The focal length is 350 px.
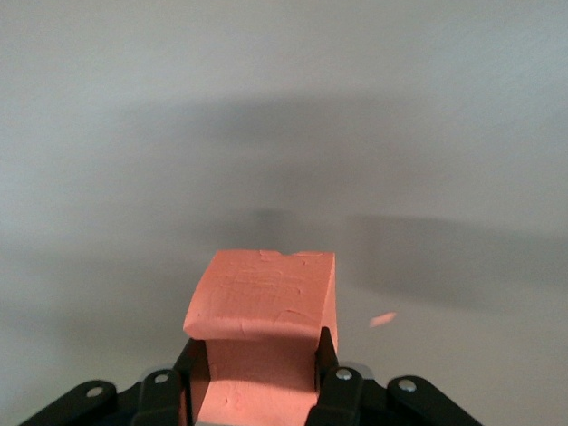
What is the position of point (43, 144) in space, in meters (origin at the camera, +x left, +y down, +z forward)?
(0.232, -0.066, 0.337)

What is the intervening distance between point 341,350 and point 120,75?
30.0 centimetres

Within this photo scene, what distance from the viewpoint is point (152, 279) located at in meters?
0.347

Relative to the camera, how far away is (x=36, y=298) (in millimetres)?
409

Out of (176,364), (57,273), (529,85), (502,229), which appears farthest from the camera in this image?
(57,273)

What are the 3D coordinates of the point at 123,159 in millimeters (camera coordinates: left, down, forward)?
(144, -48, 315)

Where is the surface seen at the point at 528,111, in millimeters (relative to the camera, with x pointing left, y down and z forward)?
(-151, -63, 214)

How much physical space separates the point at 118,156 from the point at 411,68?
9.93 inches

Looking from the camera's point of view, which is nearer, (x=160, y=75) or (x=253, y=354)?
(x=253, y=354)

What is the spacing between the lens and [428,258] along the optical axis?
0.260 m

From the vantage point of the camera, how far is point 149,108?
0.291m

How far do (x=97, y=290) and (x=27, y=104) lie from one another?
0.196 m

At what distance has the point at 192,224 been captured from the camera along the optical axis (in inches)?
12.33

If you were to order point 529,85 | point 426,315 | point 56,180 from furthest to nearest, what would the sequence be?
point 56,180 → point 426,315 → point 529,85

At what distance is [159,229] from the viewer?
0.326 m

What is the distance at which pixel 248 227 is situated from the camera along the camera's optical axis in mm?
298

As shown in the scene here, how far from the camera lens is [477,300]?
258 mm

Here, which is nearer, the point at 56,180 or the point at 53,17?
the point at 53,17

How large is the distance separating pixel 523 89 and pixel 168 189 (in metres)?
0.272

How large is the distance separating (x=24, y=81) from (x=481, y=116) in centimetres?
38.3

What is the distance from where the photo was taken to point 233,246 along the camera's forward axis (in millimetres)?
308

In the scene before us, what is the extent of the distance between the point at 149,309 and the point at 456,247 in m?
0.294

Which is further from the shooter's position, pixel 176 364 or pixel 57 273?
pixel 57 273
